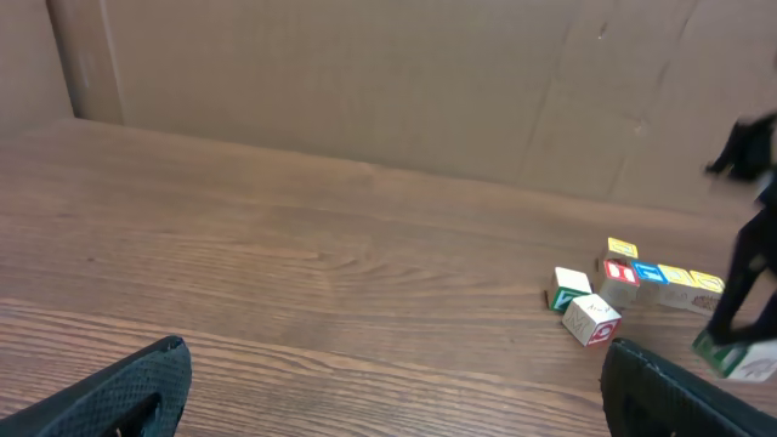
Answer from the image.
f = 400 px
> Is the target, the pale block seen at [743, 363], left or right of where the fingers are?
That's right.
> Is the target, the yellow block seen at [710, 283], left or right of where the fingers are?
That's right.
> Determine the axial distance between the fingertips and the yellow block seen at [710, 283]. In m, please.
Around 0.257 metres to go.
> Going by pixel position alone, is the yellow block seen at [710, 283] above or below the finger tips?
The yellow block seen at [710, 283] appears above the finger tips in the picture.
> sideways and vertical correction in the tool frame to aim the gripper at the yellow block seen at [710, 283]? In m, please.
Move the gripper 0.326 metres to the right and 0.160 metres down.
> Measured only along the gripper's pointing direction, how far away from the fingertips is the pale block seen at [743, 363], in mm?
The pale block seen at [743, 363]: 117 millimetres.
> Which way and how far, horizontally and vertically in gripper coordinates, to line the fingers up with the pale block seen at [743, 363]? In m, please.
The in-plane displacement from the gripper axis to the pale block seen at [743, 363] amounts to 0.231 metres to the right and 0.124 metres down.
